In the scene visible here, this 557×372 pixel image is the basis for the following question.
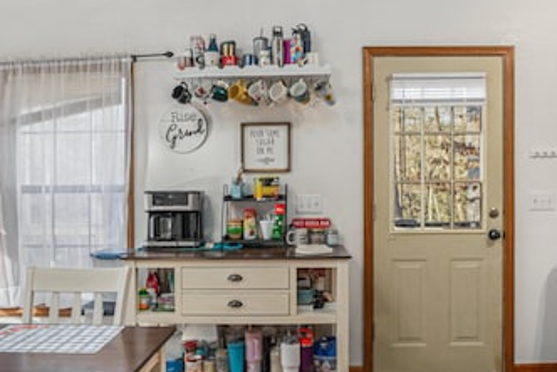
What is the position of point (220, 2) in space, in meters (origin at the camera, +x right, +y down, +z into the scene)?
(-0.36, -1.15, 3.18)

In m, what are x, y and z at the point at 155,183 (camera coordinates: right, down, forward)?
(-0.77, -0.02, 3.23)

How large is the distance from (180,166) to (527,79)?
2.24 m

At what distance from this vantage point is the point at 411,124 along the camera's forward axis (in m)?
3.12

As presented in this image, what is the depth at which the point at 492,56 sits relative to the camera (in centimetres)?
311

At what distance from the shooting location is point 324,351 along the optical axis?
287 cm

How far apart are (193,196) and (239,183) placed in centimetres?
29

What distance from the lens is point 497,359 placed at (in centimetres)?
312

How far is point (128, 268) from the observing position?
1.98 m

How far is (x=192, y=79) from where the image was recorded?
312cm

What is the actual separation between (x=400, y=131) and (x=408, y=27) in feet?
2.14

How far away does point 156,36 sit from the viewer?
10.5ft

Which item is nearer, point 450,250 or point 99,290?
point 99,290

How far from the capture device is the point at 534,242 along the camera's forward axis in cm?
313

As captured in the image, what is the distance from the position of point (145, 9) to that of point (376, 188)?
1.84 m

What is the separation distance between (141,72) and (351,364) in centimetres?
222

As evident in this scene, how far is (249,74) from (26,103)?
142 cm

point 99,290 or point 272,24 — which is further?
point 272,24

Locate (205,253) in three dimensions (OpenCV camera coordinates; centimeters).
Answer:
(-39, 37, 280)

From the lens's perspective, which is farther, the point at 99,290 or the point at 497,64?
the point at 497,64

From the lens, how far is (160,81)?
10.5 feet
